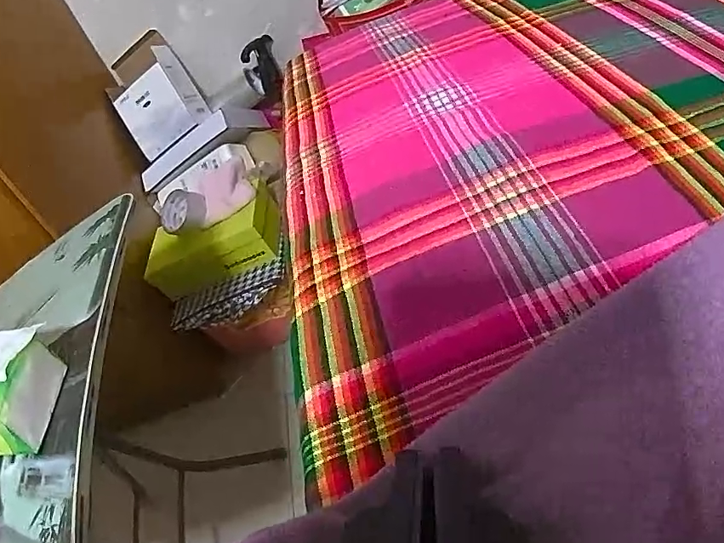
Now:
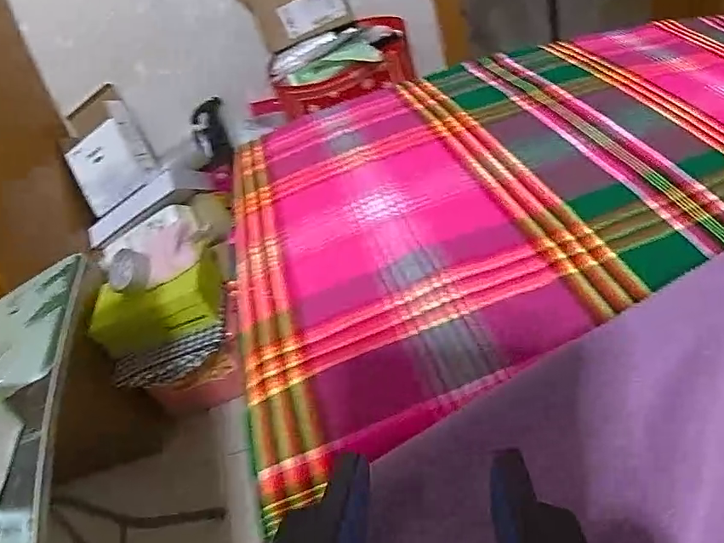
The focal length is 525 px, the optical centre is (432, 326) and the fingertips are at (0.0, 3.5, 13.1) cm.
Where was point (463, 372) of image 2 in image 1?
[551, 266]
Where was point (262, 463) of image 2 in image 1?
[308, 380]
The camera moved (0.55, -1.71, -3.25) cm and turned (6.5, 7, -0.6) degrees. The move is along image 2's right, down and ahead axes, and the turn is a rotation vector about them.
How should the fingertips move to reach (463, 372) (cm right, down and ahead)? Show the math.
Match in image 1: (551, 266)
Lens distortion: small
With the camera's turn undone = (551, 266) rotated by (-6.5, -7, 0.6) degrees = (485, 327)
Disparity in y = 327 - 372 = -45 px
Pixels from centre = 327 - 326 = 1 px
Depth = (focal length * move down - pixels from centre * move ahead) / disparity = (525 * (-1.71) - 1 * (-3.25)) / (-45) = (-897.75 - (-3.25)) / (-45) = -894.5 / (-45) = 19.9 cm
Right of the camera = (x - centre x) * depth / focal length = (463 - 432) * 19.9 / 525 = 1.2 cm
Down from the camera = (y - centre y) * depth / focal length = (372 - 326) * 19.9 / 525 = 1.7 cm
From the fingertips = (right, down, depth) - fingertips = (1.2, 1.7, 19.9) - (0.0, 3.5, 13.1) = (1.2, -1.8, 6.8) cm
Between the fingers? no
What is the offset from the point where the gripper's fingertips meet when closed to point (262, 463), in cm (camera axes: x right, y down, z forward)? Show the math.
Match in image 1: (308, 380)
Lens distortion: too large to triangulate
Depth ~ 18.9 cm
Right of the camera ~ -6.5 cm
Down from the camera ~ 5.2 cm
From the fingertips = (right, down, depth) - fingertips = (-6.5, 5.2, 18.9) - (0.0, 3.5, 13.1) = (-6.5, 1.7, 5.8) cm
Between the fingers? no
